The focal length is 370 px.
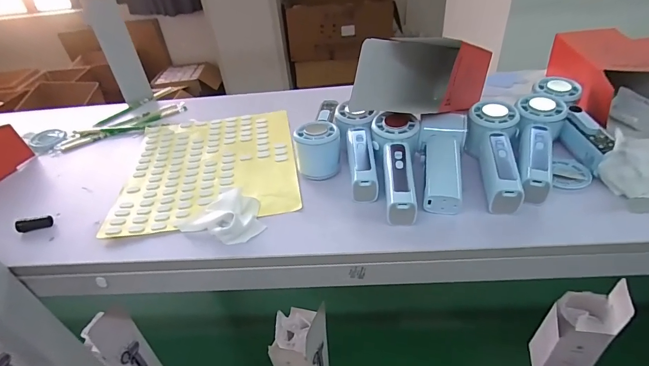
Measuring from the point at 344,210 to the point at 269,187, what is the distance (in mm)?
102

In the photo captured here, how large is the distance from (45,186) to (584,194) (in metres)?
0.710

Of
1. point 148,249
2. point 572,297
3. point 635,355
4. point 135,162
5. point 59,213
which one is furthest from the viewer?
point 635,355

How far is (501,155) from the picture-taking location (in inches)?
16.44

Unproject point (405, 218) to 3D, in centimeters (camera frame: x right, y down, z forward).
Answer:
(8.5, 3.7, 38.8)

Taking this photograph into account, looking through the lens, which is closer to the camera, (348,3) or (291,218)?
(291,218)

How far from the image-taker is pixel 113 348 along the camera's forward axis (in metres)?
0.643

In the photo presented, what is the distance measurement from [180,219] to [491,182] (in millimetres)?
361

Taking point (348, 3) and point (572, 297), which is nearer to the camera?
point (572, 297)

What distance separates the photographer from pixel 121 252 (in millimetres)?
408

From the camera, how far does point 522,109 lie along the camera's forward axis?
18.20 inches

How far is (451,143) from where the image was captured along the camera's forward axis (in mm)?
455

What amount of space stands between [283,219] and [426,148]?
19.7cm

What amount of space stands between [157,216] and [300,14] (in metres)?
2.440

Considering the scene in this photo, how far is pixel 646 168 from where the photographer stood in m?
0.415

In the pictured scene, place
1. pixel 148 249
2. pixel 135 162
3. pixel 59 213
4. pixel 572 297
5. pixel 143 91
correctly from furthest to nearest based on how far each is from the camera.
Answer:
pixel 143 91 → pixel 572 297 → pixel 135 162 → pixel 59 213 → pixel 148 249

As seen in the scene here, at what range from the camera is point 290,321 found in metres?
0.636

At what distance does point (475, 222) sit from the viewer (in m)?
0.409

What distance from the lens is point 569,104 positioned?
473 mm

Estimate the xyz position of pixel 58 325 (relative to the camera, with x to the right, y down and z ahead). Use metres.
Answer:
(-0.357, 0.192, 0.482)

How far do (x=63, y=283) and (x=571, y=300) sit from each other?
0.778 m

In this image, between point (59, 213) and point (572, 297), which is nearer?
point (59, 213)

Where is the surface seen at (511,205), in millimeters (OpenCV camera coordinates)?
(196, 24, 390)
